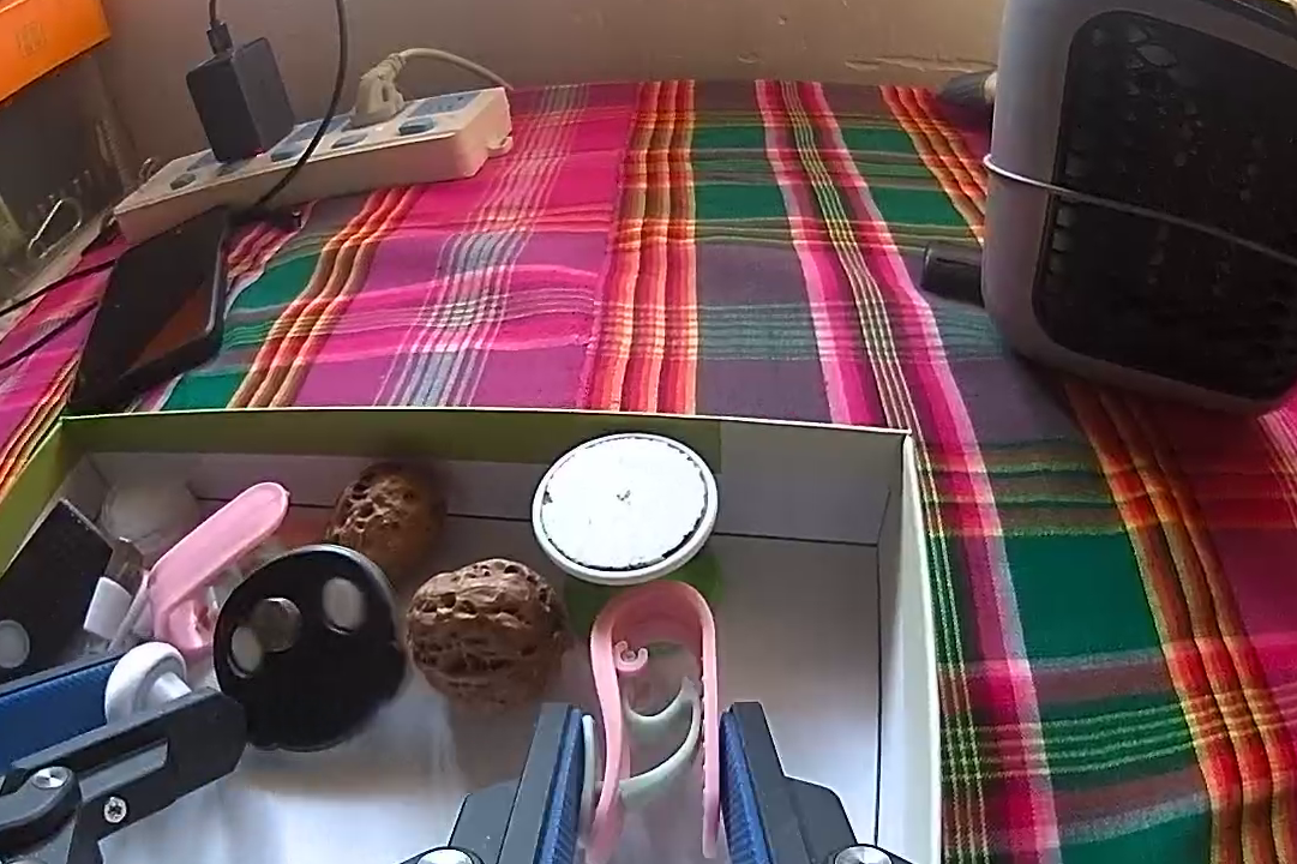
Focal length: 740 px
> depth from camera for the grey fan
No need to be exact.
~13 centimeters
> What's the minimum gripper opening that fits around the white round puck? No need to be exact.
~3 centimeters
> Distance from the white round puck located at (623, 503) to the grey fan located at (1183, 166)? No need to be exact.
~16 centimeters
